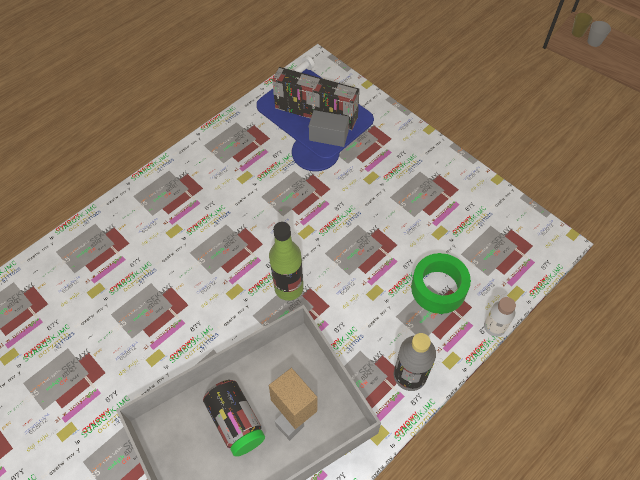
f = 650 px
[request] Between the point at (276, 13) and the bottle seen at (500, 317), which is nearer the lens?
(A) the bottle seen at (500, 317)
(B) the point at (276, 13)
[reply] A
[request] Between the point at (322, 261) and the box seen at (293, 398), which is nearer the lens?
(A) the box seen at (293, 398)
(B) the point at (322, 261)
[reply] A
[request] Between the point at (535, 422) and the point at (257, 350), which is nearer the lens?
(A) the point at (535, 422)
(B) the point at (257, 350)
[reply] B
[request] Estimate how far from the lens the jar seen at (233, 417) is.
(A) 0.31 meters
(B) 0.59 meters
(C) 0.16 meters
(D) 1.12 meters
[reply] D
[request] What depth does the camera see the point at (361, 426) at?
(A) 1.18 meters
(B) 7.97 meters
(C) 2.23 meters
(D) 4.22 meters
[reply] A
[request] The point at (138, 410) — depth?
(A) 1.77 meters
(B) 0.78 meters
(C) 1.17 meters
[reply] C
[request] What is the depth value of the point at (338, 443)?
(A) 1.17 meters
(B) 2.46 meters
(C) 5.20 meters
(D) 10.98 meters
[reply] A
